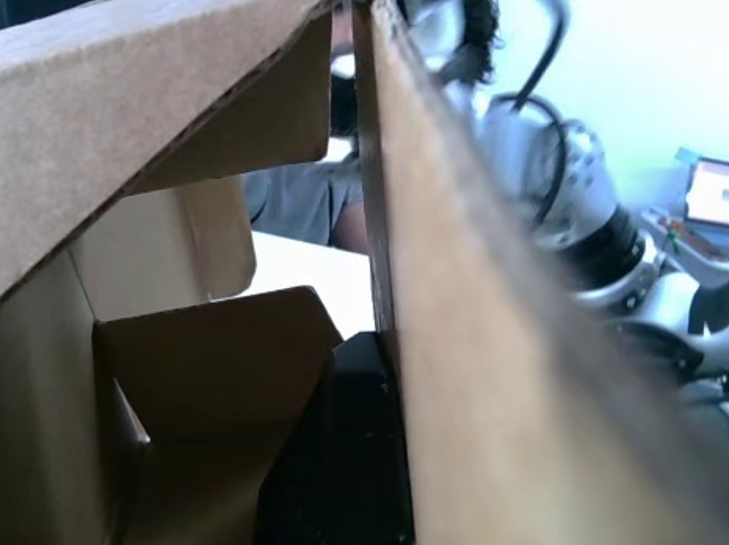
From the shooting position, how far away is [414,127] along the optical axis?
2.53 inches

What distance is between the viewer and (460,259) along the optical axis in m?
0.05

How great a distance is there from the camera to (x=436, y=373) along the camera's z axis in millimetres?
61

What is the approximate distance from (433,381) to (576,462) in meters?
0.02

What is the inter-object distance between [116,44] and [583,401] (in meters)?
0.04

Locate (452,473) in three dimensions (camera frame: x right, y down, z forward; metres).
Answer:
(0.008, 0.018, 0.056)

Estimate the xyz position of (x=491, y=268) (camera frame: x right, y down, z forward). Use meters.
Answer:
(0.010, 0.000, 0.049)

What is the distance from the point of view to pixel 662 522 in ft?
0.13

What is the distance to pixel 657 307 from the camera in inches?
14.97

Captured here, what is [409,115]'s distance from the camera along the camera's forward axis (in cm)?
6.5

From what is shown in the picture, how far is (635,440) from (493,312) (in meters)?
0.01

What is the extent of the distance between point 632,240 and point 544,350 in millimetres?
374

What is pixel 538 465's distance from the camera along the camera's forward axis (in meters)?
0.04

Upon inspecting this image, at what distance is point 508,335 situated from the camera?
47 millimetres

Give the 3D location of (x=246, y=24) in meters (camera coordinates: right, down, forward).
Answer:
(-0.010, -0.022, 0.054)

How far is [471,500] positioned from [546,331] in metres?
0.02

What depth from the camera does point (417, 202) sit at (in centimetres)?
6.4
